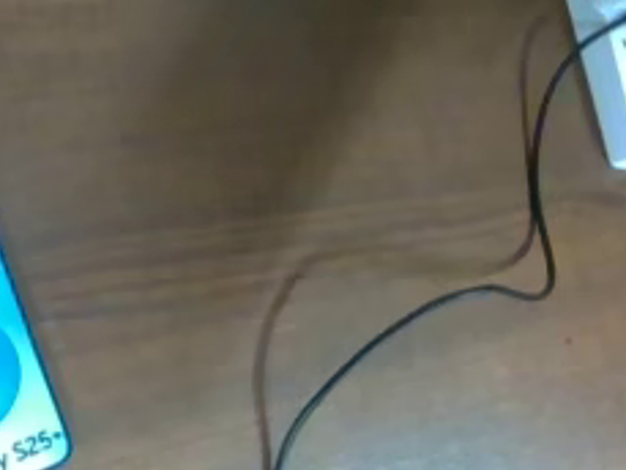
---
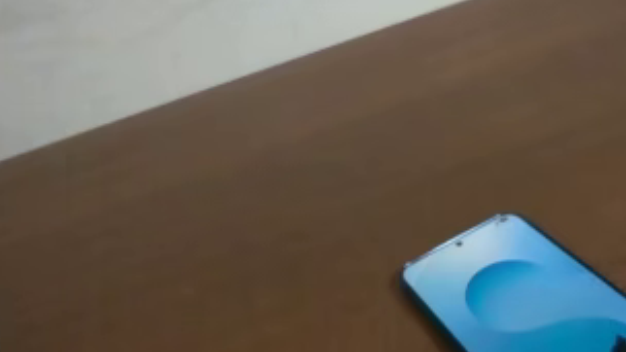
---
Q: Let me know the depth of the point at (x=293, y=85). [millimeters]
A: 594 mm, roughly.
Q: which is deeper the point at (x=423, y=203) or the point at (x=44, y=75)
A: The point at (x=44, y=75) is deeper.
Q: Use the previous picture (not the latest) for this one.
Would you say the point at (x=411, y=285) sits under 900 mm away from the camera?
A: yes
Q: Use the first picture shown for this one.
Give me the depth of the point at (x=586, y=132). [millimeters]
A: Looks like 656 mm.
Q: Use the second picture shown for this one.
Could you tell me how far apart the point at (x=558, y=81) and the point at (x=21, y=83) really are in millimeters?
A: My estimate is 448 mm.
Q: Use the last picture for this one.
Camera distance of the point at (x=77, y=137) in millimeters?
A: 619 mm from the camera.
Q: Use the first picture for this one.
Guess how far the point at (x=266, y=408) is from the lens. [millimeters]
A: The point at (x=266, y=408) sits about 470 mm away.
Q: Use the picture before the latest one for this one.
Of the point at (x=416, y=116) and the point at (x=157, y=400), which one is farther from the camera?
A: the point at (x=416, y=116)
